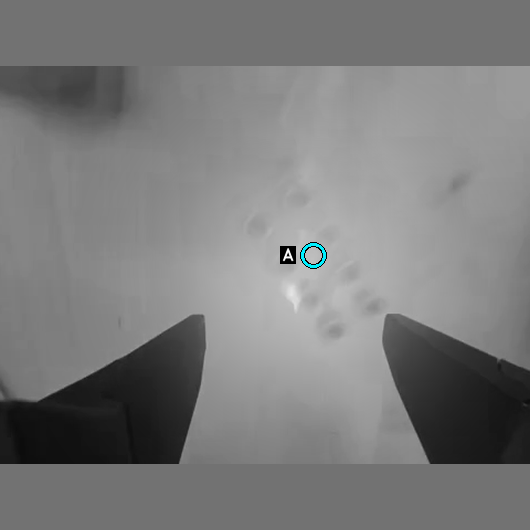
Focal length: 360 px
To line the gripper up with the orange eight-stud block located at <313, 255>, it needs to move 0.7 cm to the right.
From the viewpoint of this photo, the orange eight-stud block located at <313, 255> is 12.0 cm away.
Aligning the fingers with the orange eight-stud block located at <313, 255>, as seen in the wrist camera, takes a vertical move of 1.8 cm up.
